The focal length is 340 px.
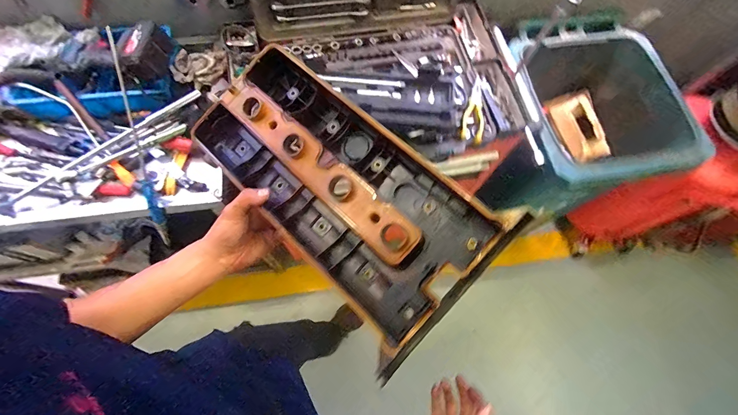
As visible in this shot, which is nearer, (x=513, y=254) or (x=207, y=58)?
(x=207, y=58)

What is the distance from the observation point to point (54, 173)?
0.758 m

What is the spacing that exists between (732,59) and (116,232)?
2.026 meters

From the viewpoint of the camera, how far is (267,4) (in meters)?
0.791

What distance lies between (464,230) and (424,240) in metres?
0.051

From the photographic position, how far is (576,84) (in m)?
1.175

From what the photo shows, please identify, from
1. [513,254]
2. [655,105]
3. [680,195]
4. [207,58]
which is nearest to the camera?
[207,58]

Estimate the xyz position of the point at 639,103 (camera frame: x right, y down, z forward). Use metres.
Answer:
(0.871, -0.335, 1.093)

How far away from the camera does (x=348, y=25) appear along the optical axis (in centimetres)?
84.9

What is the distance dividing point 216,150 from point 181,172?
13.58 inches

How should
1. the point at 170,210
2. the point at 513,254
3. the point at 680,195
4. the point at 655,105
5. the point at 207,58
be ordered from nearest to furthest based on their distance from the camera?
the point at 170,210 < the point at 207,58 < the point at 655,105 < the point at 680,195 < the point at 513,254

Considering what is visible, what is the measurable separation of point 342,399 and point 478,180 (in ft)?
3.348

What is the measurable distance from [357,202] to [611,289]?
1855mm

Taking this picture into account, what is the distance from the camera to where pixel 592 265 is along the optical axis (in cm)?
183.0

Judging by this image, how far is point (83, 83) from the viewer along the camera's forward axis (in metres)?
0.823

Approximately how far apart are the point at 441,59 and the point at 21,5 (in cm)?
99.6

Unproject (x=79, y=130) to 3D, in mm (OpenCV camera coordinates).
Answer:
(-707, -187, 829)

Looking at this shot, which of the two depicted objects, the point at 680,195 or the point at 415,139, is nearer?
the point at 415,139

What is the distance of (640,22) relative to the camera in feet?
3.537

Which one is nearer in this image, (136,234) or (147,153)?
(147,153)

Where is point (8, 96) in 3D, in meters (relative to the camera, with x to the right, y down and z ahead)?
(-0.825, -0.253, 0.778)

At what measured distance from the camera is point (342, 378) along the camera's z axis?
4.582 ft

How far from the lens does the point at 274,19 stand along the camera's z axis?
815 millimetres
